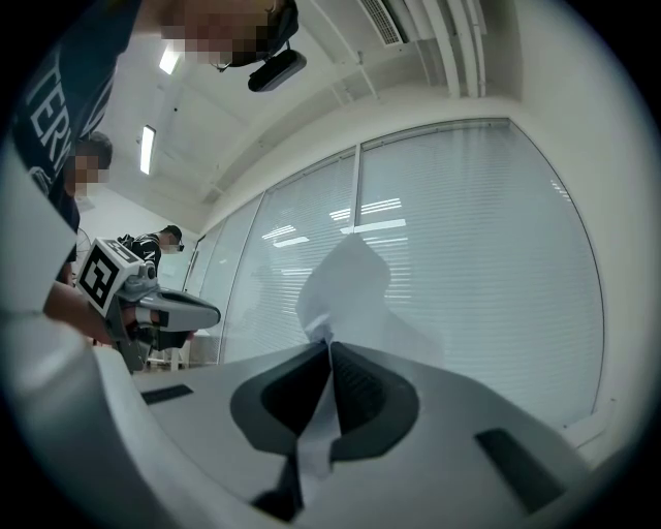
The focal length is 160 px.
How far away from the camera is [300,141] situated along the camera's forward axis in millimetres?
1654

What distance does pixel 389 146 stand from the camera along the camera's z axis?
2.790ft

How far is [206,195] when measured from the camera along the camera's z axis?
10.651ft

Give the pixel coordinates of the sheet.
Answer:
[352, 296]

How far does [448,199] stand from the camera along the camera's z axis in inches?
21.70

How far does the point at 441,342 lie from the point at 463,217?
47.8cm

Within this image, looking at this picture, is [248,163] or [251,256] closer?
[251,256]

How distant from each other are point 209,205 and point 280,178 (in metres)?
3.573

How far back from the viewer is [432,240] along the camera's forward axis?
546mm

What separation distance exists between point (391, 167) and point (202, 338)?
2.265 meters

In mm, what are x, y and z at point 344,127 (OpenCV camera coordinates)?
(128, -1316, 1227)

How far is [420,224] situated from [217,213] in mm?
3509

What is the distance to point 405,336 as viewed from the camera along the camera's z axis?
1.556 ft

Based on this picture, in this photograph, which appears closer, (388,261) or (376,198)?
(388,261)

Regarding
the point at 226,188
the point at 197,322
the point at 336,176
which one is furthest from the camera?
the point at 226,188

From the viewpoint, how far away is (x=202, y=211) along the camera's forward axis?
3381 millimetres

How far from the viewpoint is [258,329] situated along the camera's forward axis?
34.63 inches

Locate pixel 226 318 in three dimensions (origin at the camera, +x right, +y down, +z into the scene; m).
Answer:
(-0.883, 0.467, 1.135)
